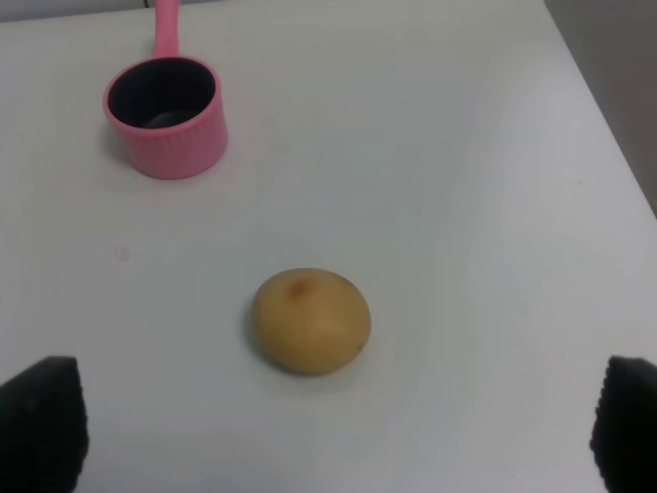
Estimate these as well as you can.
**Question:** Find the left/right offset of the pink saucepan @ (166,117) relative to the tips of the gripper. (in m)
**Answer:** From here, 0.126 m left.

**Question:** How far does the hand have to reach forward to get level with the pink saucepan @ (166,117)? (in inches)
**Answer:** Approximately 16.9 in.

